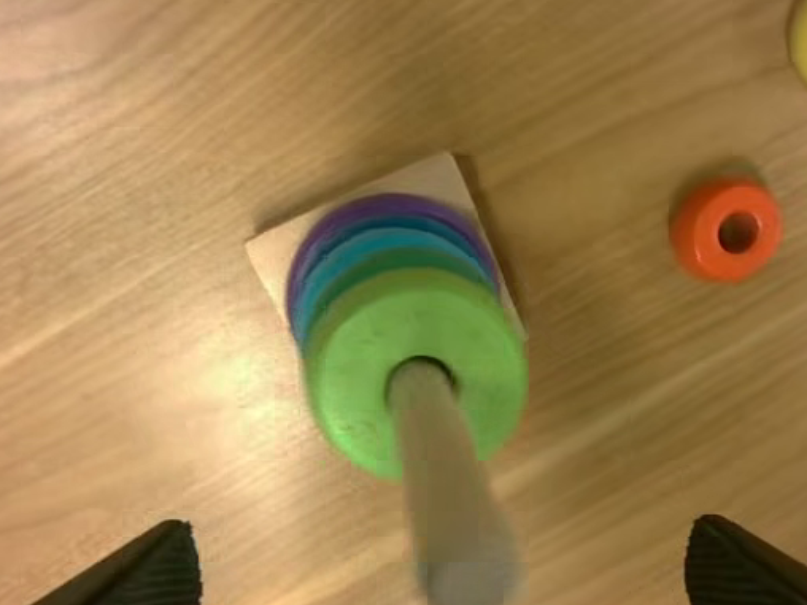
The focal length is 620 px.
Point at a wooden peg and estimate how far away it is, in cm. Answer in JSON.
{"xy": [450, 510], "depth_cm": 9.2}
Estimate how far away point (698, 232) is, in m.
0.247
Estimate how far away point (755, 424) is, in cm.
29.9
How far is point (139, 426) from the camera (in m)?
0.264
